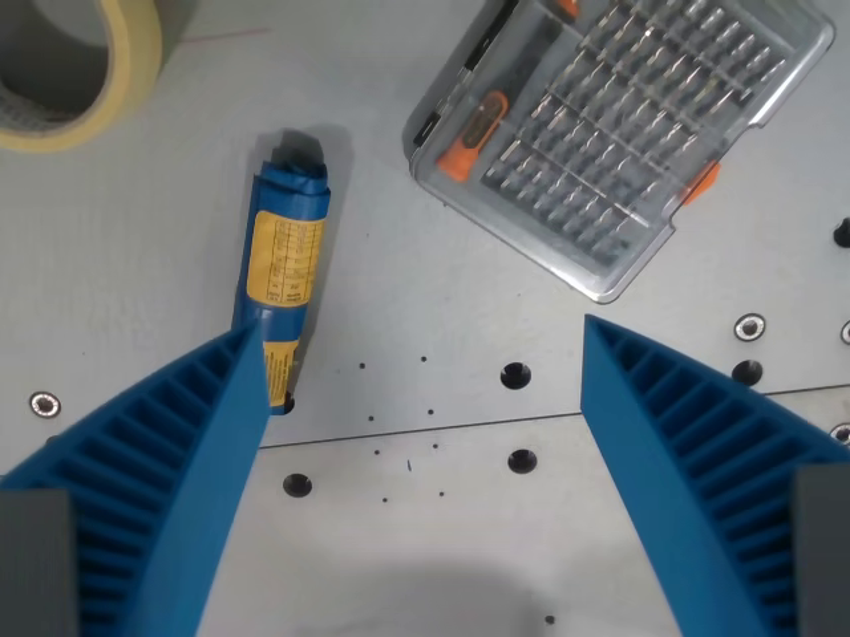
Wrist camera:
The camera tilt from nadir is 26 deg.
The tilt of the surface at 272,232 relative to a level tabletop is 22 deg.
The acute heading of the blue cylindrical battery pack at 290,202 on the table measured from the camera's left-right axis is 76 deg.
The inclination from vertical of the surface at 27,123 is 0 deg.
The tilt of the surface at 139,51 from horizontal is 86 deg.
